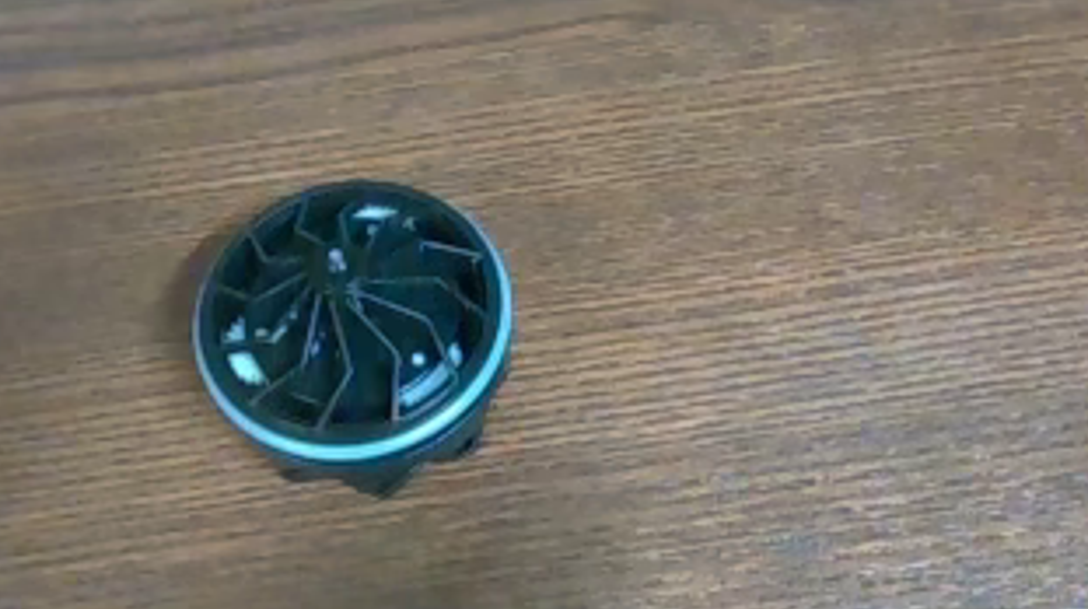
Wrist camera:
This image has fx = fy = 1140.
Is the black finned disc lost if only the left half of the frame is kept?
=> no
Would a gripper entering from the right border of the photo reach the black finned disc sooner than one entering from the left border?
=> no
